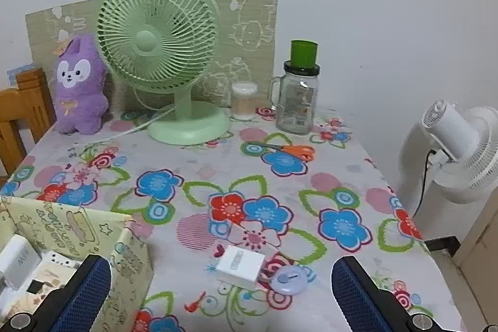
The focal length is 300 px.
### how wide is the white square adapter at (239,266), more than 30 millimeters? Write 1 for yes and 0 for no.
1

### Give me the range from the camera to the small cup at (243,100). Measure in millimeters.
Somewhere near 617 millimeters.

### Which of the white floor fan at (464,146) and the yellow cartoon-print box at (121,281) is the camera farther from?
That would be the white floor fan.

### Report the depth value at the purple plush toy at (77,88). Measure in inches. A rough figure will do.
Close to 22 inches.

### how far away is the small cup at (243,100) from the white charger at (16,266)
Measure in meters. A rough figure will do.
0.52 meters or so.

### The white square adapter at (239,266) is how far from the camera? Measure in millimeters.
Close to 312 millimeters.

